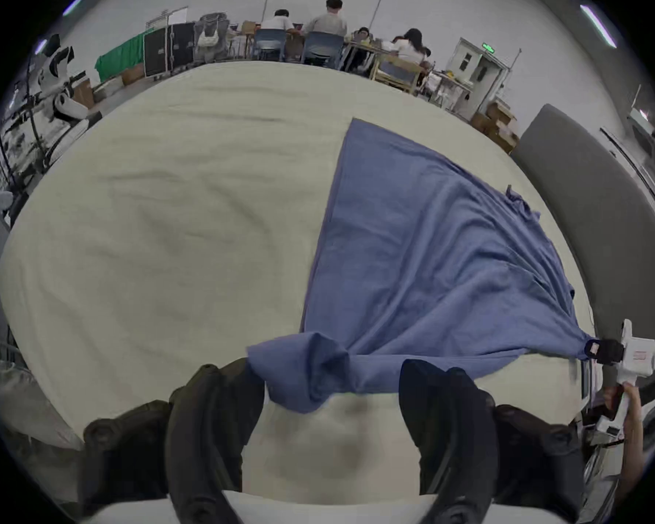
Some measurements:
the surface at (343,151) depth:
30.4 centimeters
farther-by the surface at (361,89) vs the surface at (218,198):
40.6 centimeters
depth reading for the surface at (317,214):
22.5 centimeters
